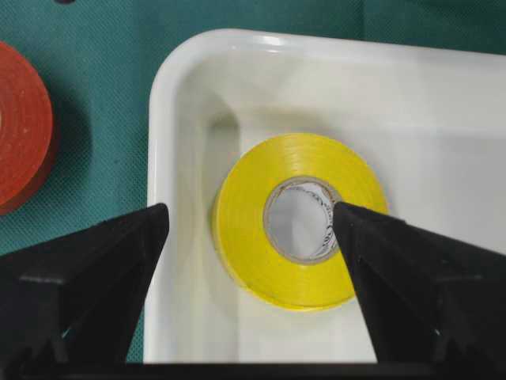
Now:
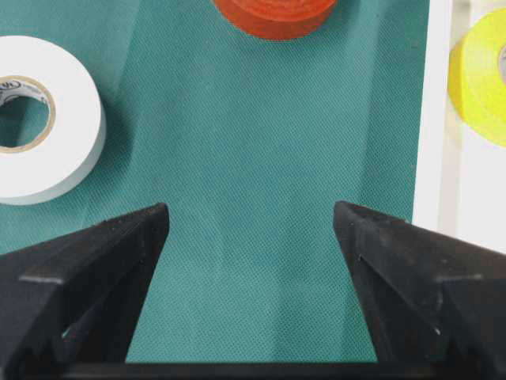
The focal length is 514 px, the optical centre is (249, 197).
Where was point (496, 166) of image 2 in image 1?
[286, 335]
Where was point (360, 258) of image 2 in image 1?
on the gripper
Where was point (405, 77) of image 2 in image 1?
hidden
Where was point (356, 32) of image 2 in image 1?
[91, 188]
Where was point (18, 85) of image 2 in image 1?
out of view
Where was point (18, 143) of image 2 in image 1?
out of view
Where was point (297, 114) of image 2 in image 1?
hidden
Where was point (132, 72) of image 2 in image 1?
out of view
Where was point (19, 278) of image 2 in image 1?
on the gripper
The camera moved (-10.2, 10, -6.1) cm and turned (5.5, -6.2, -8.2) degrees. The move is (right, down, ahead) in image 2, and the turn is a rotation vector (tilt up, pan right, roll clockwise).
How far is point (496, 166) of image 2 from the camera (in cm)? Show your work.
In image 1: (286, 335)
Lens distortion: small
Corrected for the turn = (286, 335) rotated by (-5.5, 6.2, 8.2) degrees = (320, 400)
Parallax in y = 400 - 166 = 234 px
Pixels from centre = 400 - 197 = 203 px
Depth = (focal length · move down - pixels from centre · move ahead) / parallax = (514 · 10 - 203 · (-6.1)) / 234 = (5140 - (-1238.3)) / 234 = 6378.3 / 234 = 27.3 cm
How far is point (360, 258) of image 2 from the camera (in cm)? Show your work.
In image 1: it moves with the camera, so can't triangulate
Estimated depth ≈ 13.3 cm
